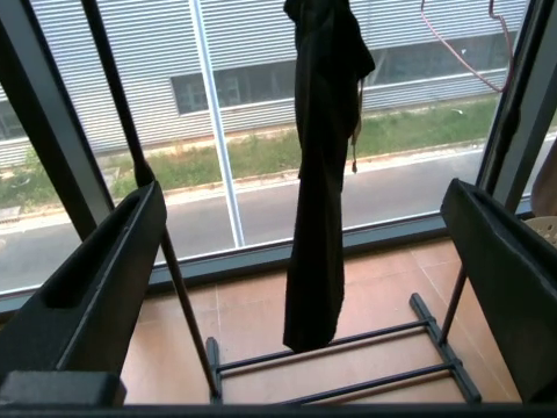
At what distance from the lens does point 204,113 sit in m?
1.34

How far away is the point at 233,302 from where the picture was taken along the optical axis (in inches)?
57.20

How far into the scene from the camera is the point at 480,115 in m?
1.45

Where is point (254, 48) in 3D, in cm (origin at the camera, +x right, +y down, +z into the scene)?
(-7.9, -52.9, 124.0)

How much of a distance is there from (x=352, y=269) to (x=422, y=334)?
36.5 centimetres

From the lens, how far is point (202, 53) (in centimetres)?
122.1

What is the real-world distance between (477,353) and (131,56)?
146.5 centimetres

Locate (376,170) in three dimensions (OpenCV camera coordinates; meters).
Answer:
(0.398, -0.158, 1.535)

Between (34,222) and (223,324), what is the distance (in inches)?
31.69

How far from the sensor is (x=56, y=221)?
55.61 inches

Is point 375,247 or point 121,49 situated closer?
point 121,49

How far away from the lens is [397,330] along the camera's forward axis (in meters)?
1.29

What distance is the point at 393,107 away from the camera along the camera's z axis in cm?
138.6

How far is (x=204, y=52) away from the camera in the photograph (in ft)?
4.00

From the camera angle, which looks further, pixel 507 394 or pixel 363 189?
pixel 363 189

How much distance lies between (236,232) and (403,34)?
0.96 m

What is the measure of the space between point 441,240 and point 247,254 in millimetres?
837

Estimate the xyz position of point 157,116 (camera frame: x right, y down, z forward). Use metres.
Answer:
(-0.425, -0.323, 1.319)

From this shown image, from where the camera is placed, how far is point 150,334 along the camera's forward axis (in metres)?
1.37

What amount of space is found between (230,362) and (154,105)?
907 mm
